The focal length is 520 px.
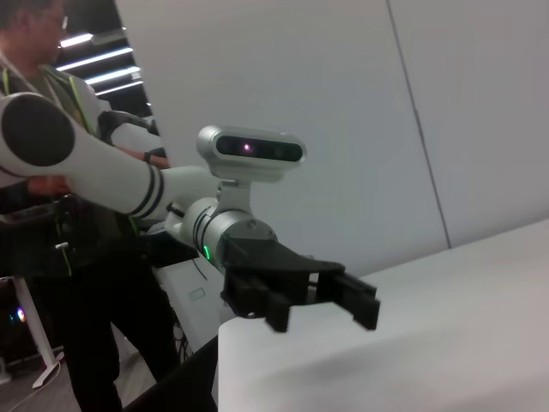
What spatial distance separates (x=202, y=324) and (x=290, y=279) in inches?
56.41

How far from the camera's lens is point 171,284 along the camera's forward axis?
5.818 feet

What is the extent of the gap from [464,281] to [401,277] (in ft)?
0.36

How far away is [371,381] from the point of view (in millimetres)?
488

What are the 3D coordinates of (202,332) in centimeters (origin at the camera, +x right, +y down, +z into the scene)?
(-26.5, 42.9, 179.4)

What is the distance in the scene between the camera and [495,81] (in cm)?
84.1

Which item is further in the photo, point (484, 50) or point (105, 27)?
point (105, 27)

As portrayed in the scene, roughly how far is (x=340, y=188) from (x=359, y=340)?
0.31 metres

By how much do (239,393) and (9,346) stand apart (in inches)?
127.77

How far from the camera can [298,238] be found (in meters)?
0.84

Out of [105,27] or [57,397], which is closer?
[57,397]

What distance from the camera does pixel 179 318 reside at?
5.899 feet

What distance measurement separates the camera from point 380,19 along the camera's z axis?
2.659 feet

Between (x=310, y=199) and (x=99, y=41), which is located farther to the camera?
(x=99, y=41)

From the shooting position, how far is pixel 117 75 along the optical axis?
4.63m

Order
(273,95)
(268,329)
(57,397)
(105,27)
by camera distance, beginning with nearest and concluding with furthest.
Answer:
1. (268,329)
2. (273,95)
3. (57,397)
4. (105,27)

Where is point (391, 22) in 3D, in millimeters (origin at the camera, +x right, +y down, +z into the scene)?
(173, -288, 813)

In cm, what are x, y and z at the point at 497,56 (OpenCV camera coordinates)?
(34.6, -24.2, 83.7)

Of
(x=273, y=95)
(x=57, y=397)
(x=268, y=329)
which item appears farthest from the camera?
(x=57, y=397)

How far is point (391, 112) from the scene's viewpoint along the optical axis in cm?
83.1

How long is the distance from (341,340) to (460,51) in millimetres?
507

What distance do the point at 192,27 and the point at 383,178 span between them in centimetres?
37.6

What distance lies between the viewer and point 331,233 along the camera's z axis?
33.29 inches
